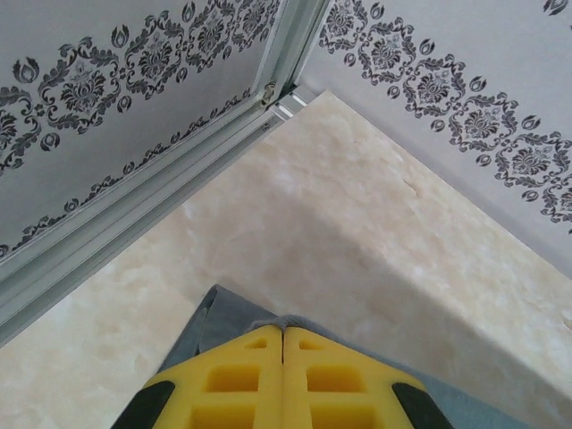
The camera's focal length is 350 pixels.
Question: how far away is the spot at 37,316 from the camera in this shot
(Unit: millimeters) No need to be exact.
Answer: 217

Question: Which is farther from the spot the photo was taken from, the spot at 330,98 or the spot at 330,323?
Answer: spot at 330,98

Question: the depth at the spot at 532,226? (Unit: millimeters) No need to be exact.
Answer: 380

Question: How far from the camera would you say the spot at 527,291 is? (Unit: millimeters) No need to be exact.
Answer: 352

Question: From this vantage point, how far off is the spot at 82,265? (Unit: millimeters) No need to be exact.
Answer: 242

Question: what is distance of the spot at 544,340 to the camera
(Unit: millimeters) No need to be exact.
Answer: 328

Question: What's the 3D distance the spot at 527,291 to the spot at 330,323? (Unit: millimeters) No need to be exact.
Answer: 228

